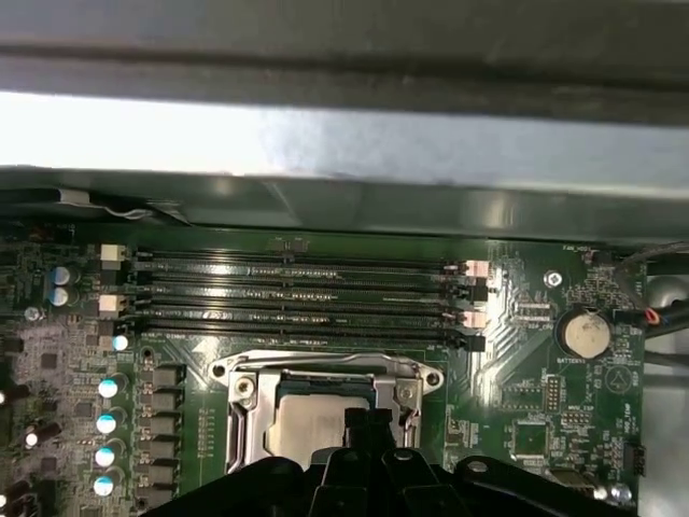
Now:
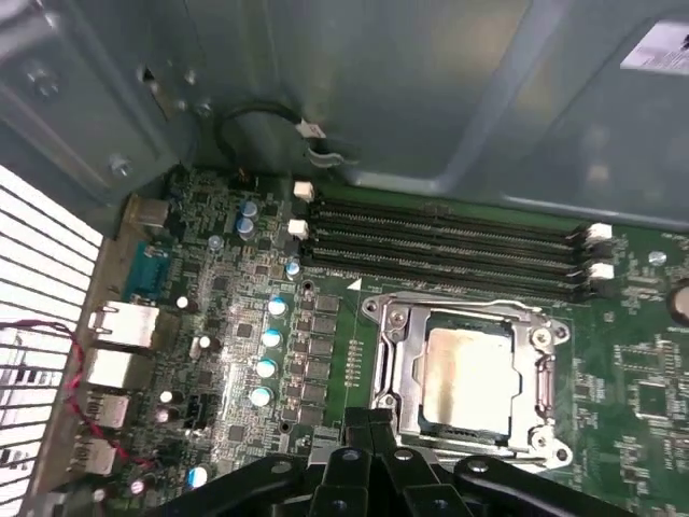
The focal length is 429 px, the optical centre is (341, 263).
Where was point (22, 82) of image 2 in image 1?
out of view
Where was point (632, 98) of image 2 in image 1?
[442, 193]
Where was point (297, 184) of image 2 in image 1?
[103, 248]
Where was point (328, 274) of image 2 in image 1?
[169, 337]
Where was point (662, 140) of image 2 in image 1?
[512, 209]
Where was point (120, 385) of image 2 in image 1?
out of view
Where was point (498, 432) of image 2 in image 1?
hidden
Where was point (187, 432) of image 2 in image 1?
out of view
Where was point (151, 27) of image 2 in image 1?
out of view
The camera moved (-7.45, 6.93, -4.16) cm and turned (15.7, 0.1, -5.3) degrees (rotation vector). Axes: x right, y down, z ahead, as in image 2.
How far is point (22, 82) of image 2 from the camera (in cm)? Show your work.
In image 1: out of view, so can't triangulate
Estimated depth ≈ 10.7 cm
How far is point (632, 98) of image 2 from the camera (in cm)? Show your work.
In image 1: (442, 193)
Lens distortion: small
Corrected for the turn = (442, 193) rotated by (-15.7, -0.1, 5.3) degrees = (441, 321)
Disparity in y = 321 − 98 = 223 px
Pixels from centre = 321 − 263 = 58 px
Depth = (focal length × move down − pixels from centre × move ahead) ÷ disparity = (429 × 6.93 − 58 × (-4.16)) ÷ 223 = (2972.97 − (-241.28)) ÷ 223 = 3214.25 ÷ 223 = 14.4 cm
